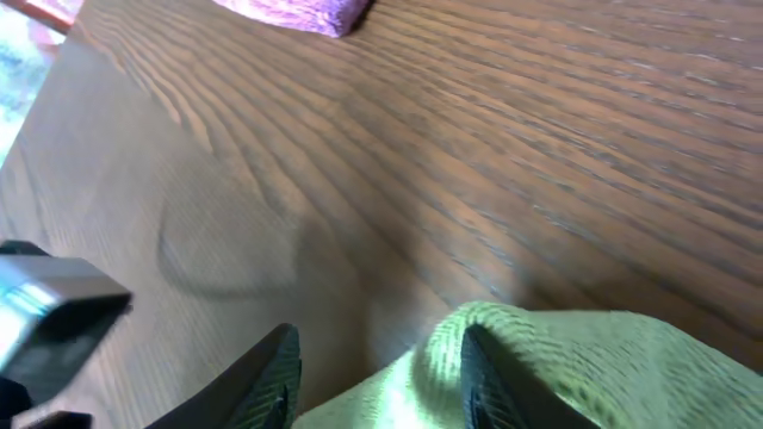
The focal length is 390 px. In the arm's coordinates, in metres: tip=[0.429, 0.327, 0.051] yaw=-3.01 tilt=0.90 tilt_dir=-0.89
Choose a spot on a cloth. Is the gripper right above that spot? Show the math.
Cloth: at (628, 370)
Where the gripper would land: (465, 348)
Error right in the picture ≈ 0.051 m
Error up in the picture ≈ -0.004 m
Picture right, in the arm's axes = (cos(yaw), sin(yaw)) = (cos(-3.01), sin(-3.01)) = (-0.991, -0.131)
Picture up, in the arm's axes = (-sin(yaw), cos(yaw)) = (0.131, -0.991)
Move = error right × picture right + error up × picture up = 0.051 × (-0.991, -0.131) + (-0.004) × (0.131, -0.991) = (-0.051, -0.003) m
Target = tip + move = (0.429, 0.327) + (-0.051, -0.003) = (0.378, 0.324) m
Distance to move = √((-0.051)² + (-0.003)²) = 0.051 m
Lined up (within 0.02 m)? 0.051 ≥ 0.02, so no
